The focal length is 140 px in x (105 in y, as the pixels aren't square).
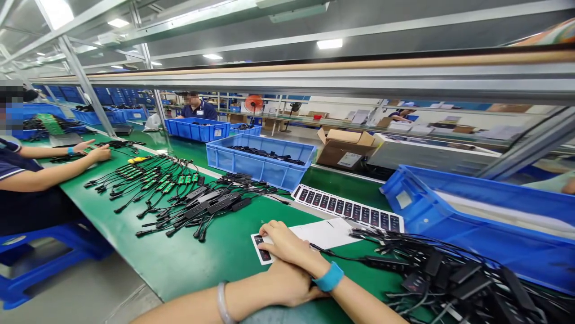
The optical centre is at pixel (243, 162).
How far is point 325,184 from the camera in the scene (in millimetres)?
888

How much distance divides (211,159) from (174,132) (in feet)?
2.664

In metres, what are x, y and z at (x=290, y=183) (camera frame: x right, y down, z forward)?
(0.192, 0.115, 0.580)

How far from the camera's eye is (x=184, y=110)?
1942 millimetres

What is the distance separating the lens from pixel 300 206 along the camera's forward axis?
19.71 inches

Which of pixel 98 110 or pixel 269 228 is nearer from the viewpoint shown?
pixel 269 228

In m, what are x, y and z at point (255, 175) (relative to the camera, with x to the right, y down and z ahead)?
(0.057, 0.078, 0.645)

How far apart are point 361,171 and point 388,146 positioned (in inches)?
8.98

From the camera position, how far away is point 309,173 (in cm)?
89.7

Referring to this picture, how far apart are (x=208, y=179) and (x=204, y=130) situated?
2.139ft

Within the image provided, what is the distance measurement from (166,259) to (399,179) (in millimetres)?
868

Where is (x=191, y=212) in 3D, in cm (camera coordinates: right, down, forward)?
(-15.3, 19.8, 42.3)

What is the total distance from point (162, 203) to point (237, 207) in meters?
0.255

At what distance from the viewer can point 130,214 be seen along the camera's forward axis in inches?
17.17

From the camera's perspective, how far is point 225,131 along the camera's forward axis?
4.331 feet

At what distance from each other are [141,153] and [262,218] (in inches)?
35.17

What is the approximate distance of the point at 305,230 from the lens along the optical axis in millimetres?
404

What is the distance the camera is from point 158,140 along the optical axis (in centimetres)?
165.8

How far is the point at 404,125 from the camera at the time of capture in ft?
11.499
